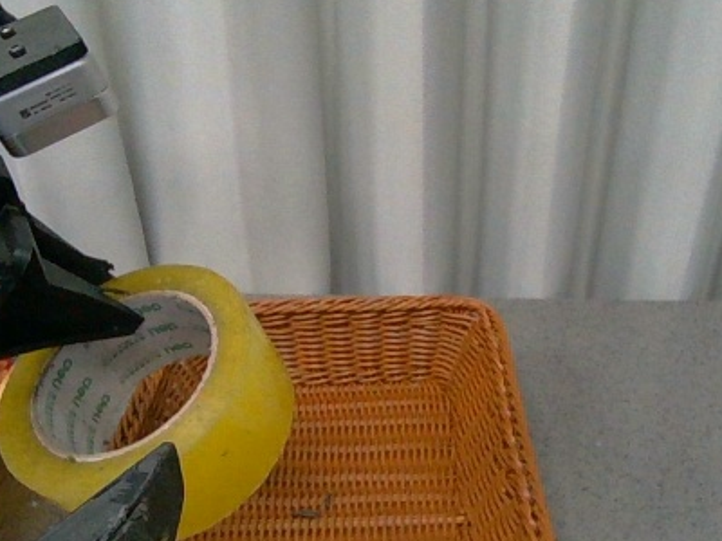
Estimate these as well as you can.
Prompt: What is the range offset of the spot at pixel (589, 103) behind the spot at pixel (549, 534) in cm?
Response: 27.2 centimeters

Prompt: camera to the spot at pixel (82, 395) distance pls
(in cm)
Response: 34.3 centimeters

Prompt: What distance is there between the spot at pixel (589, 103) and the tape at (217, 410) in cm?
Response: 47.3 centimeters

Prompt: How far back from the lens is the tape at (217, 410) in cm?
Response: 27.3 centimeters

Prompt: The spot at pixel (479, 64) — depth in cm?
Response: 62.1 centimeters

